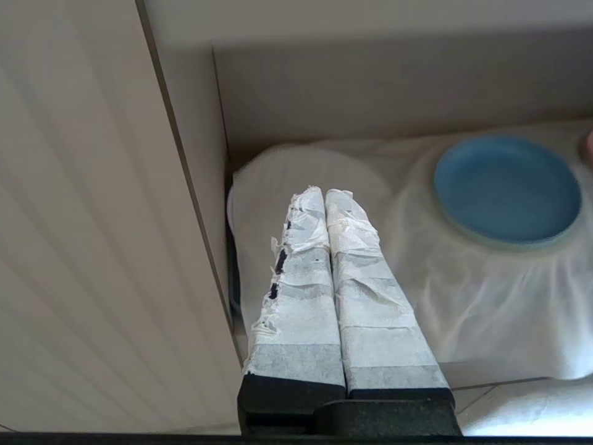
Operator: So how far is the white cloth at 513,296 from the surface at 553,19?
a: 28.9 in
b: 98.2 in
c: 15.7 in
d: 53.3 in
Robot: c
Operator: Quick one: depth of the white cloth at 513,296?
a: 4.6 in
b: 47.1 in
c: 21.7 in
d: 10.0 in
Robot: c
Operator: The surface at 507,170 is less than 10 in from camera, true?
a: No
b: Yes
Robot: a
